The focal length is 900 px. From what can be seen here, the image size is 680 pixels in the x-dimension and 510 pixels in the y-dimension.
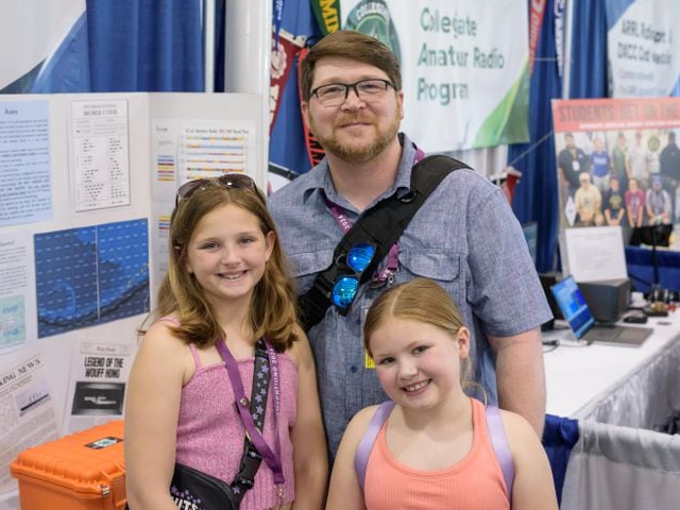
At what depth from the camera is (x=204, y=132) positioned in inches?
95.9

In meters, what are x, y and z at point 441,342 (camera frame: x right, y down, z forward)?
(0.17, 0.15, 1.50)

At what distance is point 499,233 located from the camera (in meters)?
1.66

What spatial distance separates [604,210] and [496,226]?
3.09m

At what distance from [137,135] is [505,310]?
1172 mm

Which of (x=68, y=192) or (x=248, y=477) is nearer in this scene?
(x=248, y=477)

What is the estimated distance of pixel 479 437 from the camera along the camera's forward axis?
1523 millimetres

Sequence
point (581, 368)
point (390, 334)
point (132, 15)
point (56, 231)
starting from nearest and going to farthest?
1. point (390, 334)
2. point (56, 231)
3. point (132, 15)
4. point (581, 368)

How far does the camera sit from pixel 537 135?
17.5 ft

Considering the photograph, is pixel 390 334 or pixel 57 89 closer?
pixel 390 334

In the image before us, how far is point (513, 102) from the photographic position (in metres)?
4.77

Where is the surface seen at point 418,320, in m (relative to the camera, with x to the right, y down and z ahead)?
(0.13, 0.11, 1.49)

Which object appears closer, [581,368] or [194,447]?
[194,447]

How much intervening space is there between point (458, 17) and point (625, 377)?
1892mm

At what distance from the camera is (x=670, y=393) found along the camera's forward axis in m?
3.75

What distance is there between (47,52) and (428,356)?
4.56 ft

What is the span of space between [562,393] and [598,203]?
5.78 ft

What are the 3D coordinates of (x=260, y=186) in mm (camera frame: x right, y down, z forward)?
(-221, -191, 2506)

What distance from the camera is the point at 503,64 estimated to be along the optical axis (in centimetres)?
462

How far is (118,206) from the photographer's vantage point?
7.62 ft

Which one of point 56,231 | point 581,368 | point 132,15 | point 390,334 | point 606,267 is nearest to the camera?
point 390,334

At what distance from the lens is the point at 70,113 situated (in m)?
2.18

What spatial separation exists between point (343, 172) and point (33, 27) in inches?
40.4
